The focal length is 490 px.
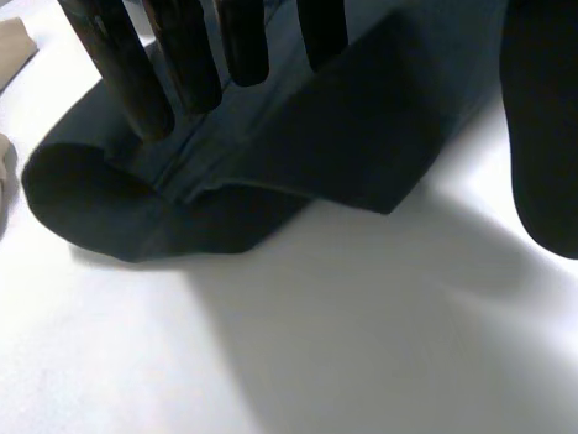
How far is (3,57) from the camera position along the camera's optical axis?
38.9 cm

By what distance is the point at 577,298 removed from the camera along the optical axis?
120 millimetres

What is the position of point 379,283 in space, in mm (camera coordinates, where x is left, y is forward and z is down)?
(-27, 144, 20)

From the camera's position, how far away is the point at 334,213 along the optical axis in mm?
166

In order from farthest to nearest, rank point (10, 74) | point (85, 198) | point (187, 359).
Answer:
1. point (10, 74)
2. point (85, 198)
3. point (187, 359)

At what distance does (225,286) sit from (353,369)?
5.5cm

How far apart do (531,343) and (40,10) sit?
58.2 cm

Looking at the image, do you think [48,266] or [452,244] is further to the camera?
[48,266]

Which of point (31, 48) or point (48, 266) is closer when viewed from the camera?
point (48, 266)

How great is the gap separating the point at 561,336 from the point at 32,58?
439 mm

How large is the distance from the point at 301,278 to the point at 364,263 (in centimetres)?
2.1

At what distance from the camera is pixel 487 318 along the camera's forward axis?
0.125 meters

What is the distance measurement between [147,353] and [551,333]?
0.120 meters

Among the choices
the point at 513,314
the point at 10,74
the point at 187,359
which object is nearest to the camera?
the point at 513,314

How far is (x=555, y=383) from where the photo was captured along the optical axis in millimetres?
111

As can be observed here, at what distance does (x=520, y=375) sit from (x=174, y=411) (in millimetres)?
95

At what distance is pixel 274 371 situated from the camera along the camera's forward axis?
139 mm

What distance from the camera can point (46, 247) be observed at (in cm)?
22.3

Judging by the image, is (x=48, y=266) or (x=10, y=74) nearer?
(x=48, y=266)

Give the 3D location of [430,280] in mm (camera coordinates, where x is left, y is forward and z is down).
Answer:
(-41, 138, 18)

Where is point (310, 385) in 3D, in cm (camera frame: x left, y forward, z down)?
(-0.6, 13.2, 4.5)

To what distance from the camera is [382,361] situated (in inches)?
5.06

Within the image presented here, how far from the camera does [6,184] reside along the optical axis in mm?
275
